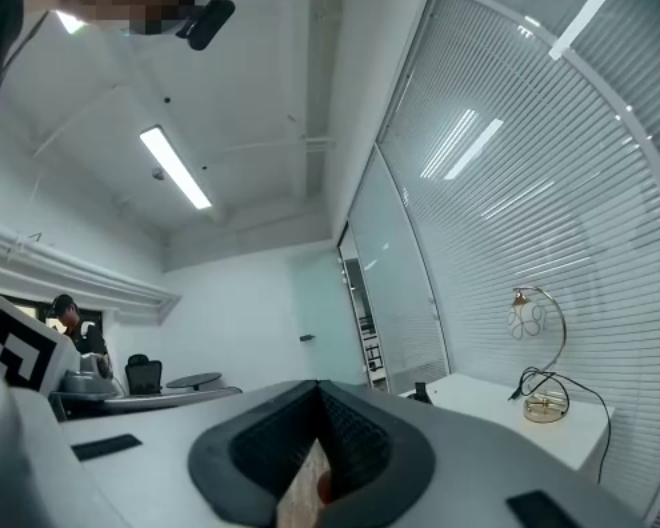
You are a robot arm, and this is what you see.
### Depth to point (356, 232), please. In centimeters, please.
229.2 cm.

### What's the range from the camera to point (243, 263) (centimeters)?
322.6 cm.

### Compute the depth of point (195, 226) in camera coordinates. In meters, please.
3.384 m.

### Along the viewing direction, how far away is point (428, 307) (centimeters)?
117.9 cm.

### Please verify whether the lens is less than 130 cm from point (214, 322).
No.

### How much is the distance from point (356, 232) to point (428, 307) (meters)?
1.314 m.

